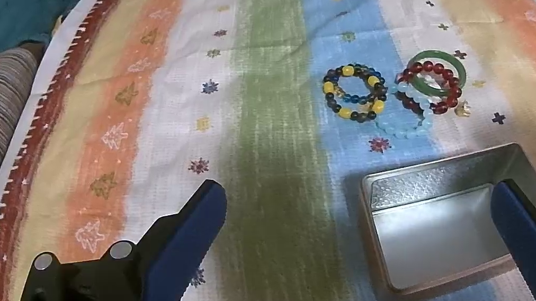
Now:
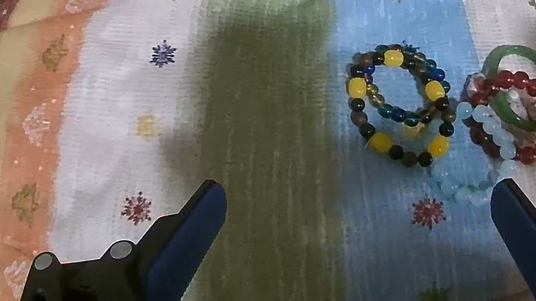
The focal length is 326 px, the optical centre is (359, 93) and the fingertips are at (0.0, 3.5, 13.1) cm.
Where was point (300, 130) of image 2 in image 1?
[298, 113]
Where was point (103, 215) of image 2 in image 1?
[173, 174]
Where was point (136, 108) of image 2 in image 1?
[194, 115]
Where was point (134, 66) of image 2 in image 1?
[190, 94]
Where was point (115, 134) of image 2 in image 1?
[180, 131]
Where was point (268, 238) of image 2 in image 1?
[283, 163]
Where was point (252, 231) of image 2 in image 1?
[273, 163]
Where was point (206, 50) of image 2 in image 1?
[237, 81]
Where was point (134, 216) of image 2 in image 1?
[197, 170]
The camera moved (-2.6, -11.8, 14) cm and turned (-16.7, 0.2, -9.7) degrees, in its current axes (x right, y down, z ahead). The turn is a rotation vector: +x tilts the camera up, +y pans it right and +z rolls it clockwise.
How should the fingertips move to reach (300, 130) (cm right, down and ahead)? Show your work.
Same point in image 1: (298, 113)
Lens distortion: small
Without the rotation = (298, 113) rotated by (16.7, -0.2, 9.7) degrees = (301, 6)
Shift in y = 6 - 130 = -124 px
Pixels from centre = 6 - 93 = -87 px
Depth = (focal length × move down - pixels from centre × move ahead) / shift = (326 × (-11.8) - (-87) × 14) / (-124) = (-3846.8 - (-1218)) / (-124) = -2628.8 / (-124) = 21.2 cm
Right of the camera = (x - centre x) × depth / focal length = (300 - 359) × 21.2 / 326 = -3.8 cm
Down from the camera = (y - centre y) × depth / focal length = (130 - 93) × 21.2 / 326 = 2.4 cm
From the fingertips = (right, down, depth) - fingertips = (-3.8, 2.4, 21.2) - (0.0, 3.5, 13.1) = (-3.8, -1.1, 8.1) cm
Between the fingers? no
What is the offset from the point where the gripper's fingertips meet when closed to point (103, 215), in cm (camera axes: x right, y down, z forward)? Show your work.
Same point in image 1: (173, 174)
Lens distortion: too large to triangulate
Depth by eye ≈ 15.7 cm
Right of the camera ≈ -17.2 cm
Down from the camera ≈ 8.2 cm
From the fingertips = (right, down, depth) - fingertips = (-17.2, 8.2, 15.7) - (0.0, 3.5, 13.1) = (-17.2, 4.7, 2.6) cm
Between the fingers? no
